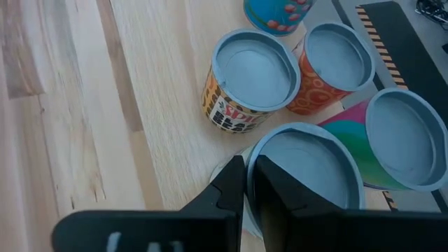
I want to touch the yellow-orange can at pixel 252,79. How should I move, in my own frame? Round it.
=> Seen from the gripper's frame, the fingertips reach the yellow-orange can at pixel 252,79 by moving 1 centimeter to the right, 3 centimeters up and 6 centimeters forward.
How far ahead, along the approach direction, is the green-and-pink can at pixel 392,143 from the gripper fingers? Round it.
=> The forward offset of the green-and-pink can at pixel 392,143 from the gripper's fingertips along the gripper's pointing direction is 3 centimeters.
To line the tool tip up with the orange can at pixel 333,66, do you move up or down in the image?
=> To aim directly at the orange can at pixel 333,66, the end effector must shift, in its own camera frame, up.
What is the projected distance from the fingertips to the orange can at pixel 333,66 along the approach direction? Round it.
=> Looking down the gripper's axis, the fingertips are behind the orange can at pixel 333,66 by 9 centimeters.
how far left right up down to get on the green-and-pink can at pixel 392,143
Round it.
=> Aiming the tool tip at the green-and-pink can at pixel 392,143 without moving forward requires 9 centimeters to the right and 0 centimeters up.
right of the claw: the orange can at pixel 333,66?
=> yes
